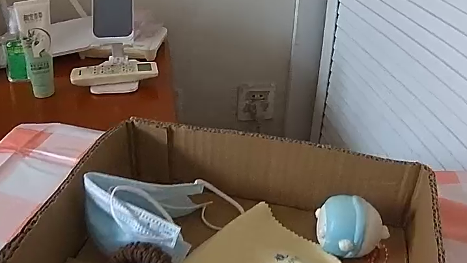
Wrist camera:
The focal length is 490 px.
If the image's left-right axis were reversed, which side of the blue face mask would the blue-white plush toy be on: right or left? left
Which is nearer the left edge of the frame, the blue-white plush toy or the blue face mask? the blue face mask
